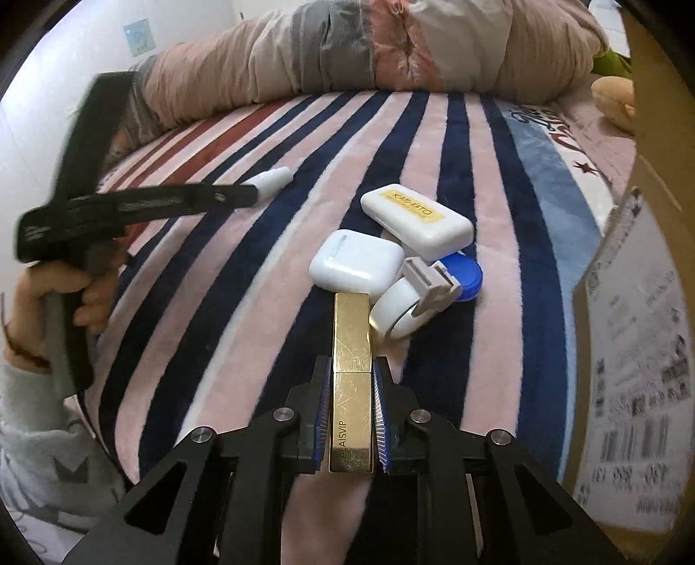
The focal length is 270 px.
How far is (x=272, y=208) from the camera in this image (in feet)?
0.694

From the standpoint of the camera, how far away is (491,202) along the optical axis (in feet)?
0.602

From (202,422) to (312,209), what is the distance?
17.0 cm

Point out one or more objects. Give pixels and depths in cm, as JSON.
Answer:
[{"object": "blue round plastic lid", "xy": [467, 278], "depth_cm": 13.2}, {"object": "grey clip", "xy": [428, 282], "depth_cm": 11.5}, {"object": "white rounded plastic earbud case", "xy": [354, 261], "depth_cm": 14.8}, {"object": "gold rectangular metallic bar", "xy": [352, 370], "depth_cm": 11.1}, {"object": "yellow label", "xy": [417, 217], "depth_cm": 14.4}]

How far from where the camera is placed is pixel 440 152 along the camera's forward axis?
0.235m

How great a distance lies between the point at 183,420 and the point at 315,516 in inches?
3.56

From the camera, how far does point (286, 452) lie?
6.6 centimetres

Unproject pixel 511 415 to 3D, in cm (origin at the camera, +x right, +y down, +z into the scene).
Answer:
(7.9, 5.8, 10.2)

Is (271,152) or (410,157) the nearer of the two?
(410,157)

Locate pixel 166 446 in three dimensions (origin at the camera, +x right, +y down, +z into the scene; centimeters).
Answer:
(-10.7, 8.8, 11.1)

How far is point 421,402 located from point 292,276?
107 millimetres

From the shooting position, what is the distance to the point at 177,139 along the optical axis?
433 millimetres

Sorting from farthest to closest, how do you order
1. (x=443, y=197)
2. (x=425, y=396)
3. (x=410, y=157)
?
(x=410, y=157) → (x=443, y=197) → (x=425, y=396)

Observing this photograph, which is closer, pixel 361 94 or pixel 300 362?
pixel 300 362

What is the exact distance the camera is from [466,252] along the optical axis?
0.521 feet

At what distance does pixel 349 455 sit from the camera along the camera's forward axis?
0.091m

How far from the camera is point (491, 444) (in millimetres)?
62

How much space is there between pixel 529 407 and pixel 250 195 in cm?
23.0
